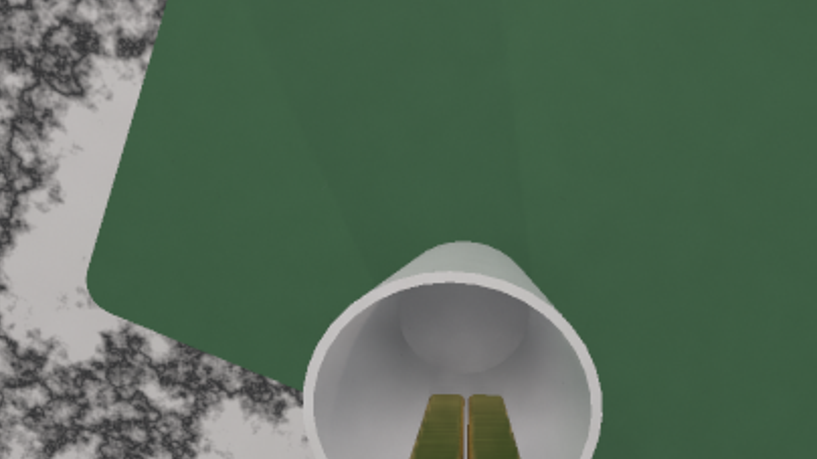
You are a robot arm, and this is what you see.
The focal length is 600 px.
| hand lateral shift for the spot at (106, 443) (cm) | left by 16.1 |
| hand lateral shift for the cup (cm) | left by 0.8 |
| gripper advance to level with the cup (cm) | 10.8 |
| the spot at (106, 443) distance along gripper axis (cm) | 11.6 |
